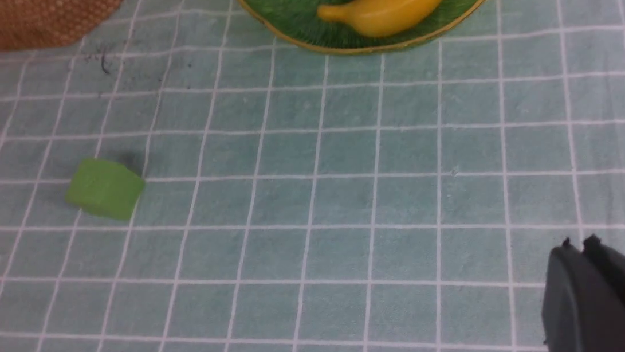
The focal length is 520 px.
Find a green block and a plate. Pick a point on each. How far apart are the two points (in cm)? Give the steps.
Green block: at (105, 188), depth ≈ 39.0 cm
Plate: at (274, 7), depth ≈ 46.3 cm
Difference in the image plane ≈ 19.3 cm
Depth difference = 46.3 − 39.0 = 7.3 cm
Straight-line distance = √(difference in the image plane² + depth difference²) = √(19.3² + 7.3²) = 20.6 cm
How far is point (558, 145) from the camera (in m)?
0.382
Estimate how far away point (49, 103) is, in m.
0.472
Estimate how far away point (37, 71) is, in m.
0.490
